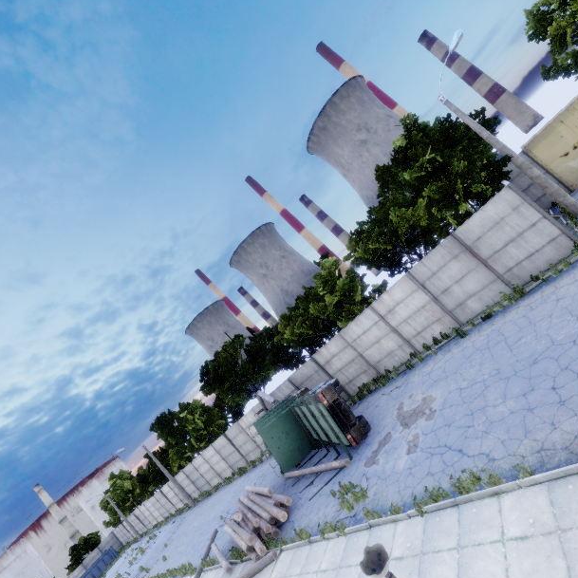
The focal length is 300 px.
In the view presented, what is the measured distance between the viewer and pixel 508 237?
518 inches

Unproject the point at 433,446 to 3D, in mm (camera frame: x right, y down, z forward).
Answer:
(4555, 4996, 9563)

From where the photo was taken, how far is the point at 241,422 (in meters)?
26.6

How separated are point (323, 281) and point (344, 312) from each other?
2431 millimetres

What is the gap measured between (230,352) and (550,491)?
28329mm

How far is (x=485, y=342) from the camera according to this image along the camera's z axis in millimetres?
12202

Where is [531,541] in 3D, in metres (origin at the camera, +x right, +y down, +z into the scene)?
(4.32, 4.51, 5.38)

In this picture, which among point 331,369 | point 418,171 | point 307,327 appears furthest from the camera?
point 307,327

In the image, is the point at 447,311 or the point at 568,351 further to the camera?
the point at 447,311

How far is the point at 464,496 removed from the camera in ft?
23.0

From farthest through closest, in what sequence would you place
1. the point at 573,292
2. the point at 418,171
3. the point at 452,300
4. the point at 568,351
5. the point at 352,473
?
1. the point at 418,171
2. the point at 452,300
3. the point at 352,473
4. the point at 573,292
5. the point at 568,351

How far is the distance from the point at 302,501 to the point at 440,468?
7.78 m

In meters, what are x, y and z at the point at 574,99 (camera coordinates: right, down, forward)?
(15.54, -10.30, 16.91)

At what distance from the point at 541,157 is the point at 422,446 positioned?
61.2 feet

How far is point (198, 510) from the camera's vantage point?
29.9 metres

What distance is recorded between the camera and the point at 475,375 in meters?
10.9

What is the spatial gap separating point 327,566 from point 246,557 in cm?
636

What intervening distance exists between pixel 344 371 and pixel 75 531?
98.2 metres

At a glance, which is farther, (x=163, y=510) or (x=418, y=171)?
(x=163, y=510)

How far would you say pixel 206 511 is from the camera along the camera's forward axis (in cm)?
2700

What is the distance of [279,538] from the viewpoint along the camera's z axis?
1185cm

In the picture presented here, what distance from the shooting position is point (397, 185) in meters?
19.1
